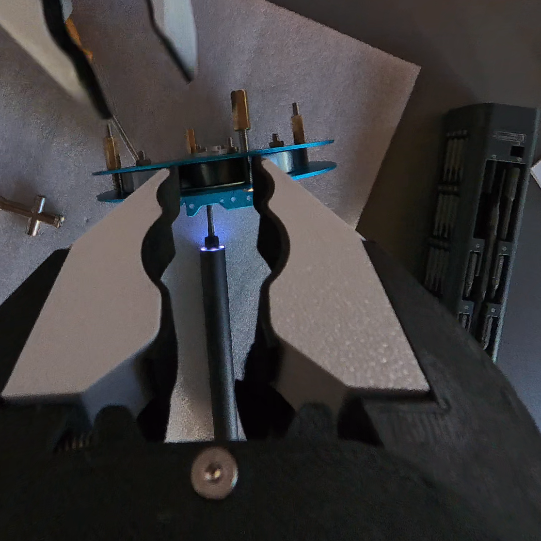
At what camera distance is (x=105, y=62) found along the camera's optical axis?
21.9 cm

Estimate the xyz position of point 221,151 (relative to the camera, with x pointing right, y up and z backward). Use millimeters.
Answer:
(-21, 49, -150)

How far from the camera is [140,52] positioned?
22.2 cm

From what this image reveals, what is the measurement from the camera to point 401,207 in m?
0.29

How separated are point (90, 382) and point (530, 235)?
1.079 feet

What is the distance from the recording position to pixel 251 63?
23.8 centimetres

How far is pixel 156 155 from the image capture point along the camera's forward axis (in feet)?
0.79

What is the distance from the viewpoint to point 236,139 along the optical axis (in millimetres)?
247

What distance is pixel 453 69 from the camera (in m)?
0.27

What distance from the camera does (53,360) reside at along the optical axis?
6.8cm

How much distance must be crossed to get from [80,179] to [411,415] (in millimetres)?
237

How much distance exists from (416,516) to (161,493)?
31 millimetres

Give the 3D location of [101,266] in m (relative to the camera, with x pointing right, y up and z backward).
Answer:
(-0.039, 0.001, -0.085)

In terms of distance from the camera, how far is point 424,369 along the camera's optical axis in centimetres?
7.5

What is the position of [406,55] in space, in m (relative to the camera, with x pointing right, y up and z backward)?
(0.091, 0.148, -0.258)
